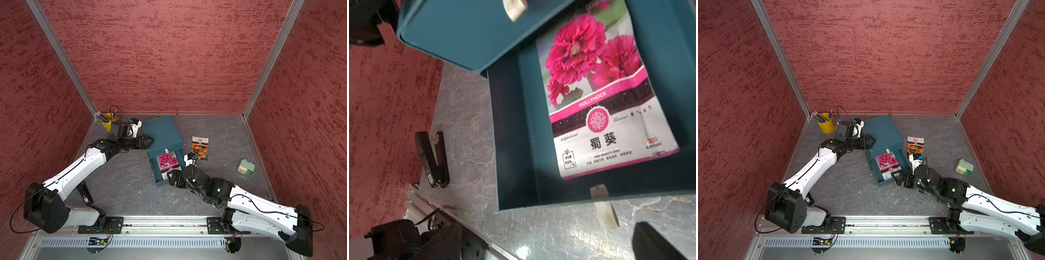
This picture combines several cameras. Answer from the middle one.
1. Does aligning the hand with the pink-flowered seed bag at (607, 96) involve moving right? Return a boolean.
True
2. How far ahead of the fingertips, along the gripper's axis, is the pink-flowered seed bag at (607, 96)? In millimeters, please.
117 millimeters along the approach axis.
